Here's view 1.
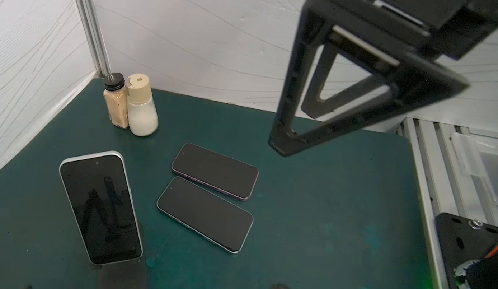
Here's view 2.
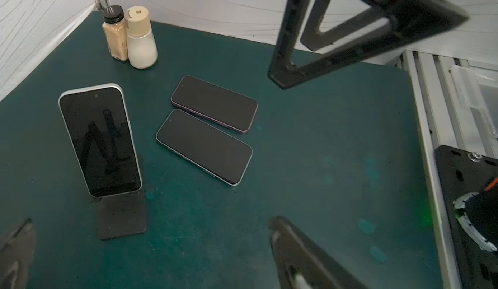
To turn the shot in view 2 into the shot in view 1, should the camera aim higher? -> Yes.
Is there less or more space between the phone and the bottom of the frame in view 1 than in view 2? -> Less.
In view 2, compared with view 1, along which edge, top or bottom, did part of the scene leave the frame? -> Top.
